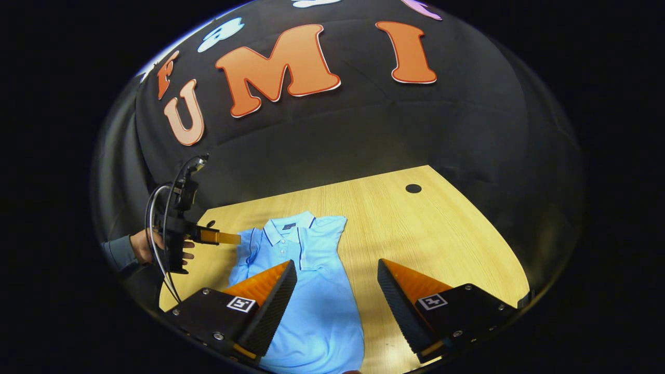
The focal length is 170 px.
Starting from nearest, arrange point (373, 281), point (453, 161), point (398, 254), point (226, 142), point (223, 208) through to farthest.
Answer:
1. point (373, 281)
2. point (398, 254)
3. point (226, 142)
4. point (453, 161)
5. point (223, 208)

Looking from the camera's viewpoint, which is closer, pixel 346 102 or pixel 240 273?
pixel 240 273

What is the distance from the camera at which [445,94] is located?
349 mm

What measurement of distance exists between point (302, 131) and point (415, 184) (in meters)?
0.406

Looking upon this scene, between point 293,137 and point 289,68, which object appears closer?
point 289,68

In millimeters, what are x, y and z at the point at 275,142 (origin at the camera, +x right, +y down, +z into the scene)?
(-183, -177, 485)

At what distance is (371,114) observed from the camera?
426mm

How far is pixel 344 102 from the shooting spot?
1.317ft

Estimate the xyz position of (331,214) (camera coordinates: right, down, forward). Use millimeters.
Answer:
(-5, 75, 475)

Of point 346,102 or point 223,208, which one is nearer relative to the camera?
point 346,102

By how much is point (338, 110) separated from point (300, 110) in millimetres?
109

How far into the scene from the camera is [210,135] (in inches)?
17.40

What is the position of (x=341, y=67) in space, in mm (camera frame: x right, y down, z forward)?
(21, -371, 325)

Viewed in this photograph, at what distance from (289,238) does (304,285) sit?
159mm

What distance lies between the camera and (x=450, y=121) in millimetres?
414

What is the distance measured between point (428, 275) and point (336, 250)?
20.6 centimetres

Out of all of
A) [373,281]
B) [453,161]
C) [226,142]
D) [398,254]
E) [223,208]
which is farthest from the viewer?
[223,208]

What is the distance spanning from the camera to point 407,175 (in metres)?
0.557

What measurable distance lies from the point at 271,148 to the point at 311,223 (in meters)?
0.297

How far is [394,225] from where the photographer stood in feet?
1.241

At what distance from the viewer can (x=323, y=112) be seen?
0.424 m

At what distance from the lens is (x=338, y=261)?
1.038 feet

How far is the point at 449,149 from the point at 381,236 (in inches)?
17.87
